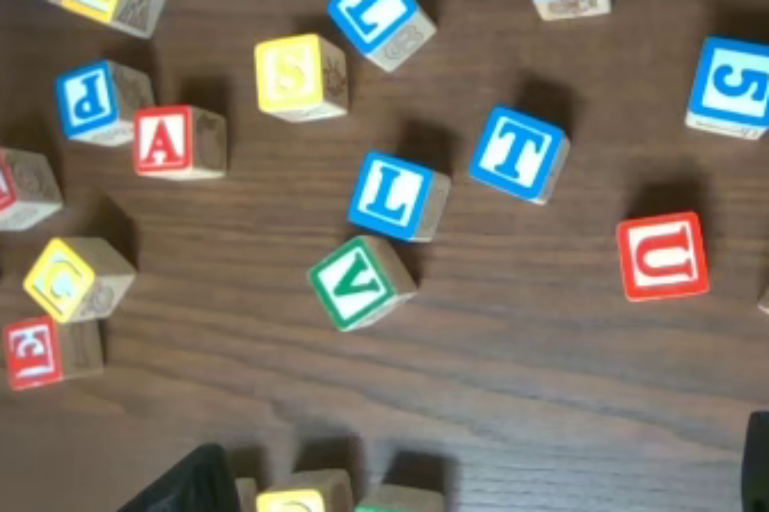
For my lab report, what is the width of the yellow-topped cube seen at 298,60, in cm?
3.8 cm
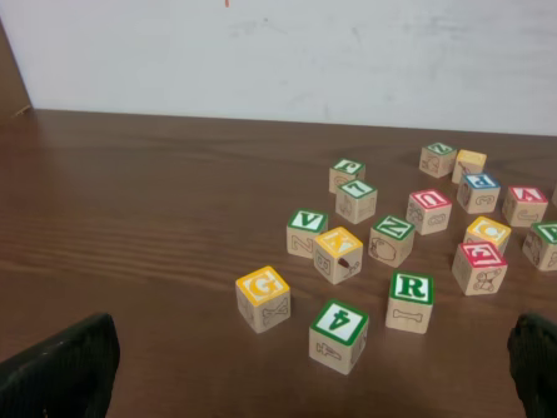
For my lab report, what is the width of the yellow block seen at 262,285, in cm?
2.8 cm
